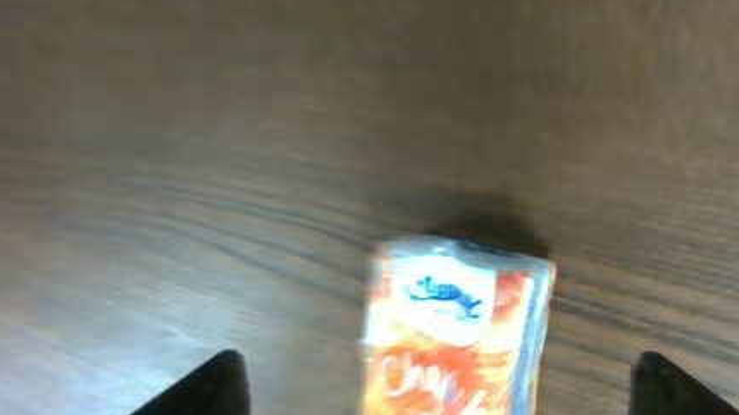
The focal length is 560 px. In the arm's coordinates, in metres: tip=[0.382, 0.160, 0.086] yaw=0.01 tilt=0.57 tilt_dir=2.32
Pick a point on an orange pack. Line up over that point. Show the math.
Orange pack: pixel (459, 293)
Spot straight below the gripper: (529, 298)
Error right in the picture ≈ -0.020 m
Error up in the picture ≈ 0.000 m
Picture right, in the arm's axes = (cos(yaw), sin(yaw)) = (cos(0.01), sin(0.01)) = (1.000, 0.010)
Picture up, in the arm's axes = (-sin(yaw), cos(yaw)) = (-0.010, 1.000)
Move = error right × picture right + error up × picture up = -0.020 × (1.000, 0.010) + 0.000 × (-0.010, 1.000) = (-0.020, 0.000) m
Goal = tip + move = (0.382, 0.160) + (-0.020, 0.000) = (0.362, 0.160) m
Length of the move = √((-0.020)² + 0.000²) = 0.02000 m
Lined up already (within 0.02 m)? 0.02000 ≥ 0.02, so no
